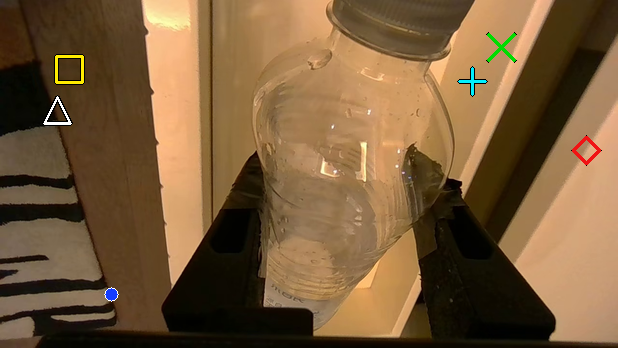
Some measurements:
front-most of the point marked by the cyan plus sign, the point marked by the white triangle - The point marked by the cyan plus sign
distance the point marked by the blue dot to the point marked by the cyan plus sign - 79.0 cm
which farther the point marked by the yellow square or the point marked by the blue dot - The point marked by the blue dot
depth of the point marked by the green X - 20.2 cm
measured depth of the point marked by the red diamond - 16.9 cm
